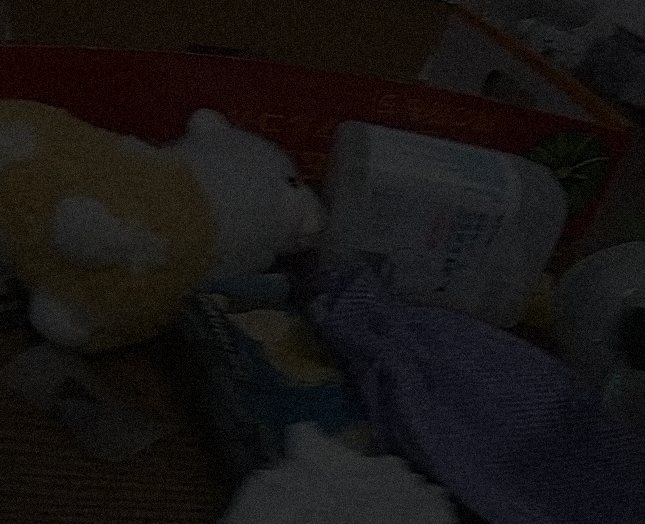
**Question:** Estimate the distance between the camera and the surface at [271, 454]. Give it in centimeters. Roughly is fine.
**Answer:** Approximately 17 cm.

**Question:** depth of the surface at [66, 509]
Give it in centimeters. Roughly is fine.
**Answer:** Approximately 17 cm.

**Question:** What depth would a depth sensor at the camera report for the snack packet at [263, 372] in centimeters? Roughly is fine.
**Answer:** Approximately 20 cm.

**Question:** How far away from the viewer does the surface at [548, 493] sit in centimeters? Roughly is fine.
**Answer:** Approximately 20 cm.

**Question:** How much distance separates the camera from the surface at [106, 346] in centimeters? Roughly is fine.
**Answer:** Approximately 21 cm.

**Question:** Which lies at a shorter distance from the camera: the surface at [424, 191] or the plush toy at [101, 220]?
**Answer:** The plush toy at [101, 220].

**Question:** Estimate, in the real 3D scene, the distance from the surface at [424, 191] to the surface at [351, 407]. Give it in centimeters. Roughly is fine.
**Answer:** Approximately 8 cm.

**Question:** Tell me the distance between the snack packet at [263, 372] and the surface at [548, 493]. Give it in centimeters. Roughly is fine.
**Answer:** Approximately 9 cm.

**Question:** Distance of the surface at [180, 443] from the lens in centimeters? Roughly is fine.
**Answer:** Approximately 20 cm.

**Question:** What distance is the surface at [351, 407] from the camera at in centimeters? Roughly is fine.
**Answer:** Approximately 21 cm.

